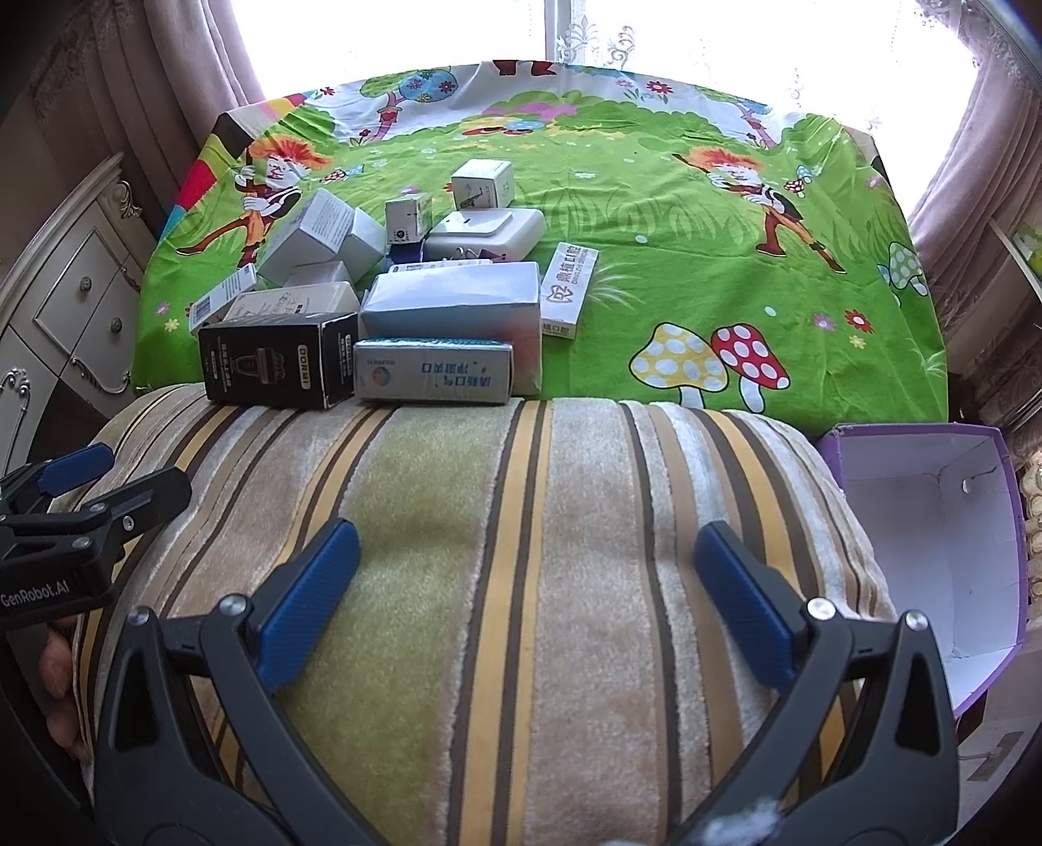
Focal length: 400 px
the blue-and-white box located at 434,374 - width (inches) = 1.0
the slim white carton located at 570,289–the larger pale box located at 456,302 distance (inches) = 3.8
